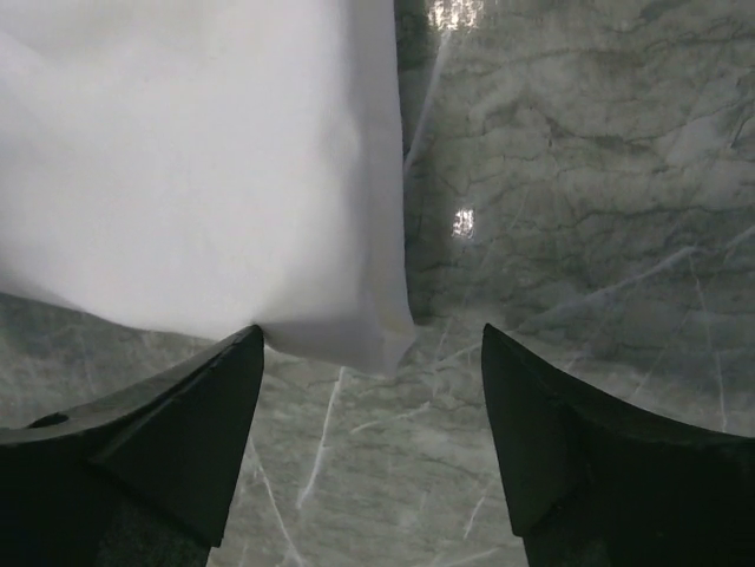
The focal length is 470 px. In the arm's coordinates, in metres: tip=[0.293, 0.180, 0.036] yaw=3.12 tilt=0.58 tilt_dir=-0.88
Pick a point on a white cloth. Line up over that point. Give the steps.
White cloth: at (201, 150)
Going straight down, the gripper lands at: (370, 338)
Offset right in the image: about -0.052 m
Offset up in the image: about 0.057 m
Image right, in the arm's axes = (cos(yaw), sin(yaw)) = (cos(3.12), sin(3.12)) = (-1.000, 0.022)
Image up, in the arm's axes = (-sin(yaw), cos(yaw)) = (-0.022, -1.000)
Move = offset right * image right + offset up * image up = -0.052 * (-1.000, 0.022) + 0.057 * (-0.022, -1.000) = (0.051, -0.058) m
Goal = tip + move = (0.293, 0.180) + (0.051, -0.058) = (0.344, 0.122) m
Distance to move = sqrt(0.051^2 + (-0.058)^2) = 0.077 m
Lined up before the move (within 0.02 m)? 0.077 >= 0.02, so no
